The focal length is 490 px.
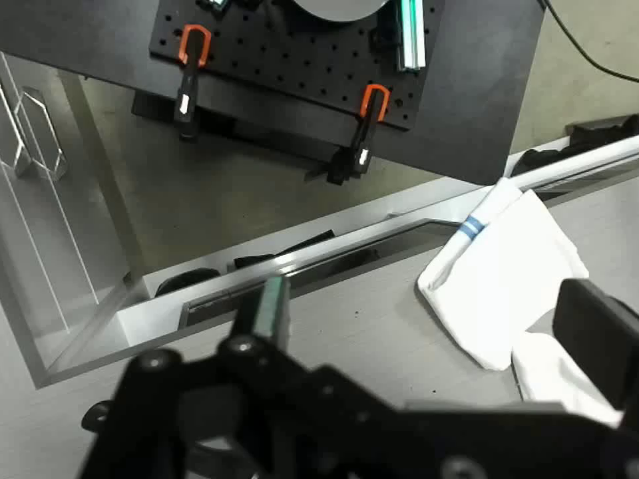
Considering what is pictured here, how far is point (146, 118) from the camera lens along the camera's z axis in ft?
4.623

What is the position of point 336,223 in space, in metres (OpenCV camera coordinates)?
(0.053, -0.050, 1.513)

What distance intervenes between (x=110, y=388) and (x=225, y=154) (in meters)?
1.017

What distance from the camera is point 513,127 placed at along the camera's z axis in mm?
626

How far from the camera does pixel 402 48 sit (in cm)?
55.0

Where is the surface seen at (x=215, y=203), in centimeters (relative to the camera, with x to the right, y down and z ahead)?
(-31.1, -10.9, 147.8)

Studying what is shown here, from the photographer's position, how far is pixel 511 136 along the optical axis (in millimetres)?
627

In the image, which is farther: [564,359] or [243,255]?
[243,255]

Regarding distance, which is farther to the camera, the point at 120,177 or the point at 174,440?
the point at 120,177

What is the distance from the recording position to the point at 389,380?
1.968 ft

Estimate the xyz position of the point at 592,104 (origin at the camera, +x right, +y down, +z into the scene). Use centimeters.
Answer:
(92.3, -45.6, 162.9)

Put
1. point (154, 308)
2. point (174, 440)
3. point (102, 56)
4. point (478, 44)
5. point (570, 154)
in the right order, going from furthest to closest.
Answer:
point (570, 154) → point (154, 308) → point (478, 44) → point (102, 56) → point (174, 440)

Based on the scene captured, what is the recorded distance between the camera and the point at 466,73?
0.603m

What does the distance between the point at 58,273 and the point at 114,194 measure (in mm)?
642

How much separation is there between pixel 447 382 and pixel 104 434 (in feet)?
1.914

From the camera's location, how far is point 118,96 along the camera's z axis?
4.576 ft

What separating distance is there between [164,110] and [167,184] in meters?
0.212

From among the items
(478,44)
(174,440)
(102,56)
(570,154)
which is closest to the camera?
(174,440)

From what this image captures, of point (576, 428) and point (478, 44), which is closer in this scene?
point (576, 428)

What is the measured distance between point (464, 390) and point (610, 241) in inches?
10.65

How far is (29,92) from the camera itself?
0.924m

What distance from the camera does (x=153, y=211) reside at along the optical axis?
144.7 cm

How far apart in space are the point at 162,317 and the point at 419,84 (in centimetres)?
68.3
